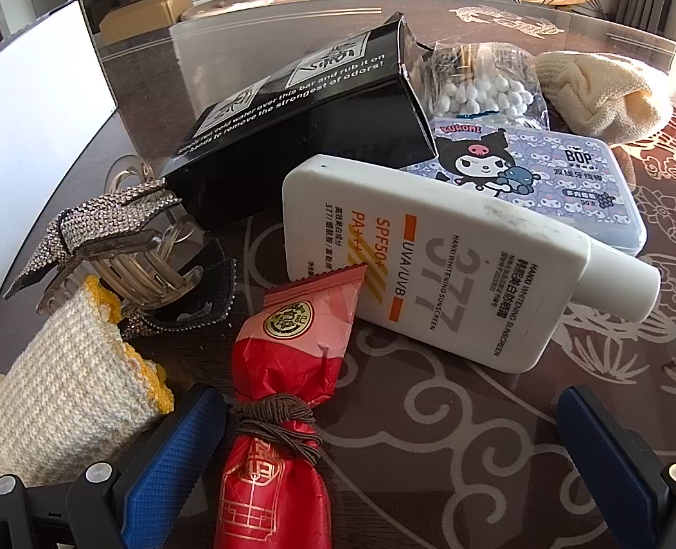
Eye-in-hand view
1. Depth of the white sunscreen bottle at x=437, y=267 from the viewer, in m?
0.104 m, roughly.
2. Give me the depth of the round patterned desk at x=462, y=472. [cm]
9.4 cm from the camera.
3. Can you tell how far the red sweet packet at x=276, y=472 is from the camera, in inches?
3.3 in from the camera.
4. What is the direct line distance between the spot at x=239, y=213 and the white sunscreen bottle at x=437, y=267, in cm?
About 8.3 cm, straight-line.
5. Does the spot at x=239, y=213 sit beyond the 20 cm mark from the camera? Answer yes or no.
No
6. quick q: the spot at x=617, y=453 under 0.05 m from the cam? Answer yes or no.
No
